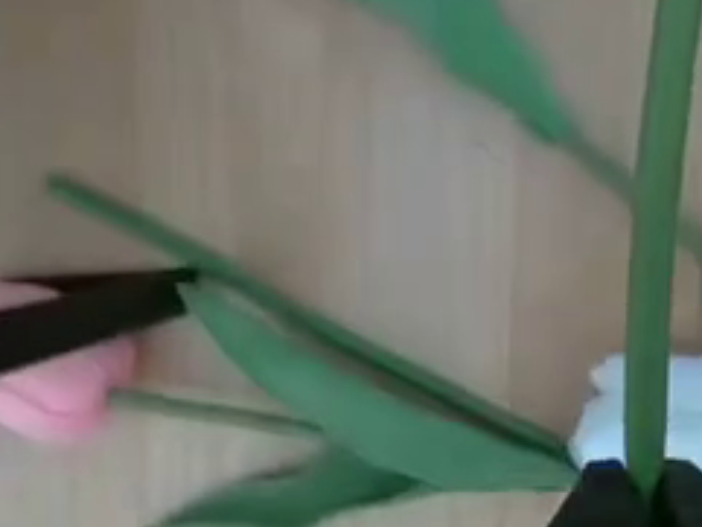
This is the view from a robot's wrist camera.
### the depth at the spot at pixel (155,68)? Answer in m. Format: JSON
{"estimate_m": 0.244}

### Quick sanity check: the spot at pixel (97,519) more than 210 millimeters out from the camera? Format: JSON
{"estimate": true}

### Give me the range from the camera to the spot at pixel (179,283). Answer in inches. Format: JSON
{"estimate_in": 8.9}

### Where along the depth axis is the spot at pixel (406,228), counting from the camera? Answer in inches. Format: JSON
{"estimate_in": 9.2}

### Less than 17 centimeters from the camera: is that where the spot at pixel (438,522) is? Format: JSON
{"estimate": false}

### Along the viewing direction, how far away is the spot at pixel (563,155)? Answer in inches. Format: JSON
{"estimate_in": 8.7}

